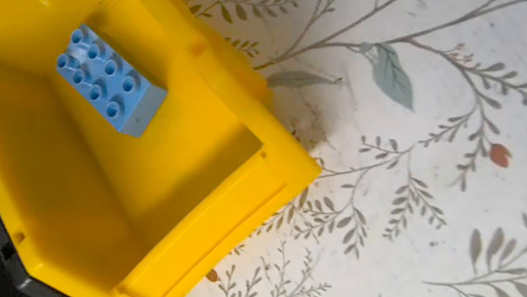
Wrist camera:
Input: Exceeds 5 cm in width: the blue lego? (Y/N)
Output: N
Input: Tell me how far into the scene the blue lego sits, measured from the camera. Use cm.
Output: Roughly 29.5 cm.
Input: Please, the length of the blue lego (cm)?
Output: 6.8 cm, roughly.
